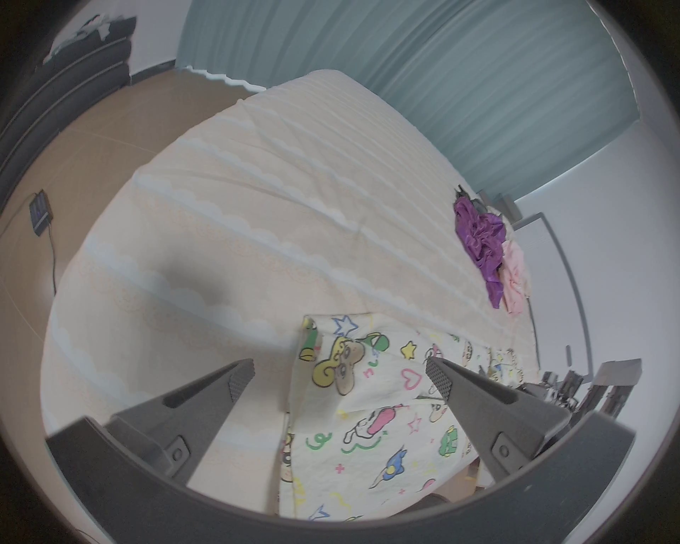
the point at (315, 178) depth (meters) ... 0.228
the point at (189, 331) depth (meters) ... 0.102
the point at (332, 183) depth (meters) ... 0.242
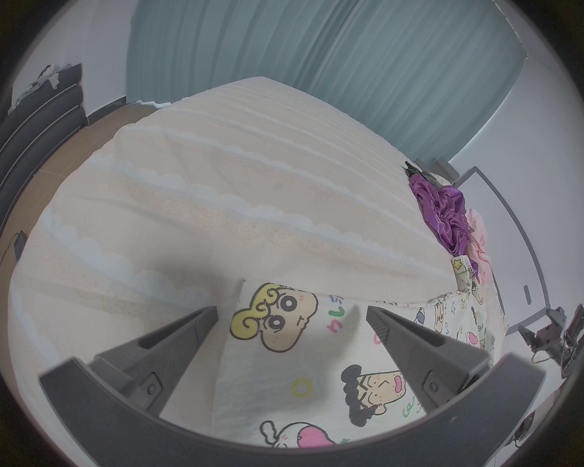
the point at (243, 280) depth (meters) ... 0.092
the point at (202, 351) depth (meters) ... 0.063
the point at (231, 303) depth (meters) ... 0.082
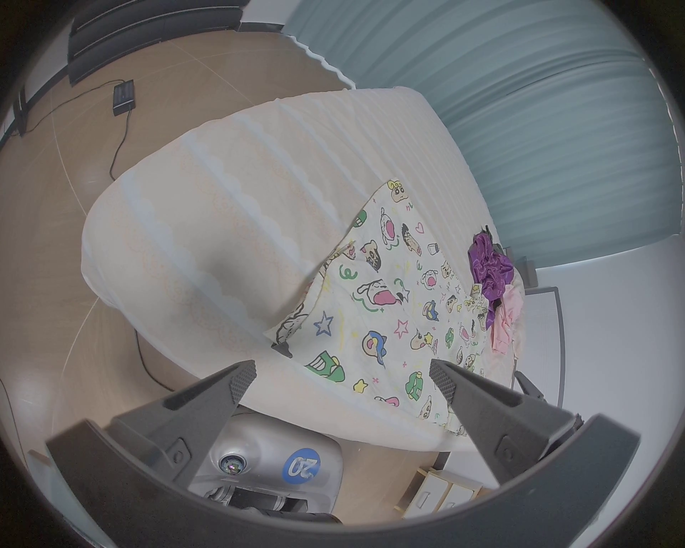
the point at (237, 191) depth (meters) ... 0.156
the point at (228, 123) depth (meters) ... 0.158
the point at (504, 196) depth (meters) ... 1.159
